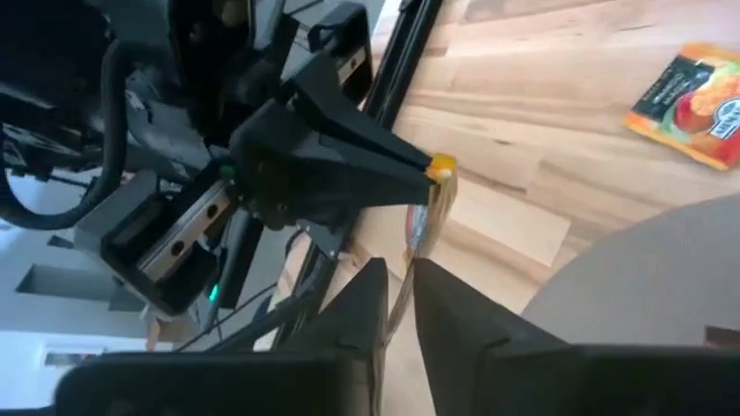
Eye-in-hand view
As far as I can tell, the spot at pixel 695,94 is 244 mm from the camera.
As far as I can tell, the spot at pixel 719,296 is 213 mm from the camera.
As far as I can tell, the spot at pixel 550,225 is 308 mm from the camera.
